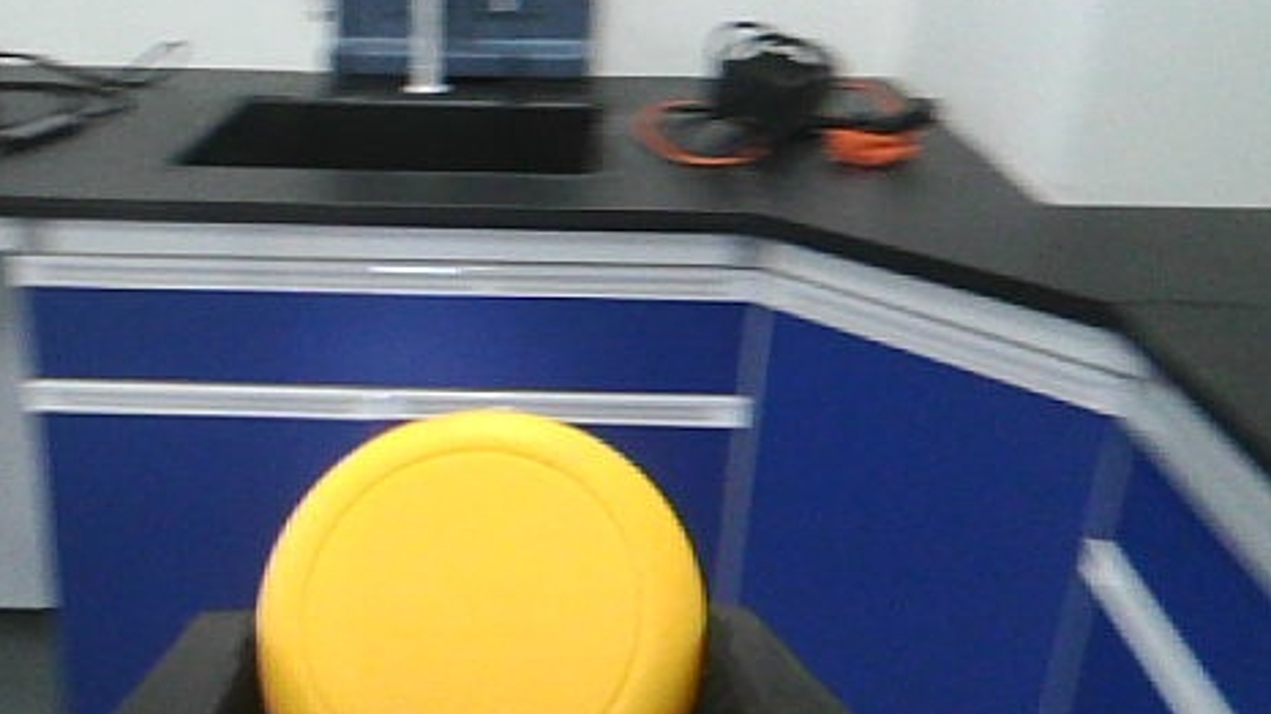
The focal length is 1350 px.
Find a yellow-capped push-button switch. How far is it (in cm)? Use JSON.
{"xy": [481, 595], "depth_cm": 11.1}
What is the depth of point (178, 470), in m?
1.532
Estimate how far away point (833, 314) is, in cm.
132.9
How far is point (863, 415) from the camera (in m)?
1.332
